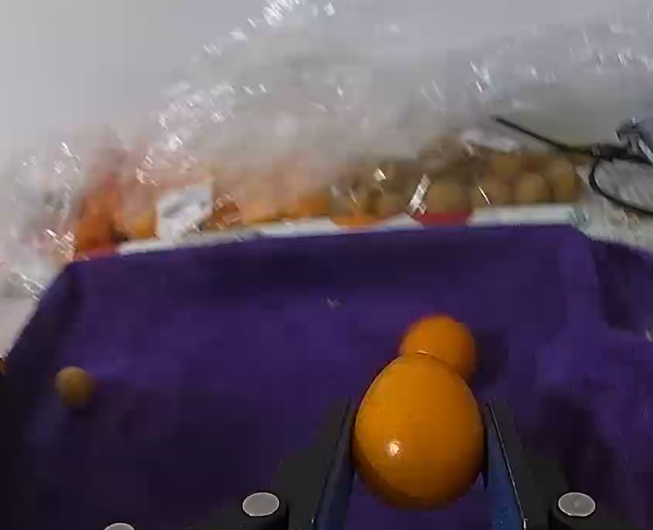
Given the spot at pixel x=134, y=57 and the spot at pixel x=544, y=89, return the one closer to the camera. the spot at pixel x=544, y=89
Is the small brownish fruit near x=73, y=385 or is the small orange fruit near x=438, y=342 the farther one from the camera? the small brownish fruit
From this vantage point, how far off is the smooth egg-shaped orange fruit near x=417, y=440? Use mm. ~95 millimetres
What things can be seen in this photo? Orange and brownish round fruits, a purple cloth surface, clear plastic bags, a black-handled tool and a gripper are in view.
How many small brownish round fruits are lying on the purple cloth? Just one
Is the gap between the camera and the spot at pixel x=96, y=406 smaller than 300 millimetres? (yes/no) yes
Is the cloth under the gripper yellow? No, the cloth is purple.
